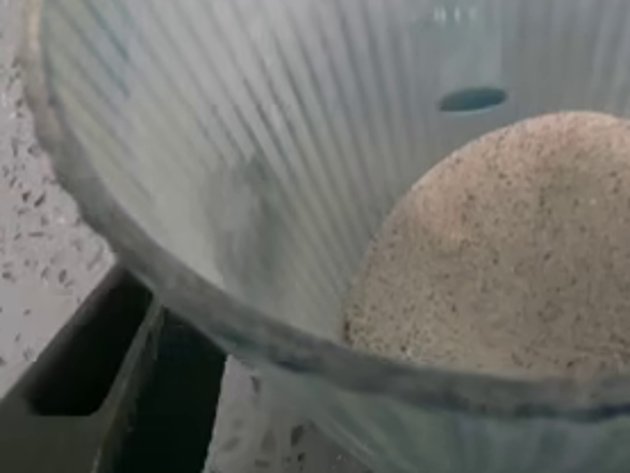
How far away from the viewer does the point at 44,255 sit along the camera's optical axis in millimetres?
185

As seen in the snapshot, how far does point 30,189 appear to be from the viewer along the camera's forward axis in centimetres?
19.6

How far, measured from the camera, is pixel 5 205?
195 millimetres

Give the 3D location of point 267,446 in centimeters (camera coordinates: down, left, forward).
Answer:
(4.2, 0.9, 15.1)

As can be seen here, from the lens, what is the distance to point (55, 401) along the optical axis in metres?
0.083

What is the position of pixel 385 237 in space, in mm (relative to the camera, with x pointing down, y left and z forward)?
(0, -15, 151)

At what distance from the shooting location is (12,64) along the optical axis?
220 mm

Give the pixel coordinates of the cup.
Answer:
(558, 158)

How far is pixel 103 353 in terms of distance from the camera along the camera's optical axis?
88mm

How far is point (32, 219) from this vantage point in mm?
191

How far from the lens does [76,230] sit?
187 millimetres
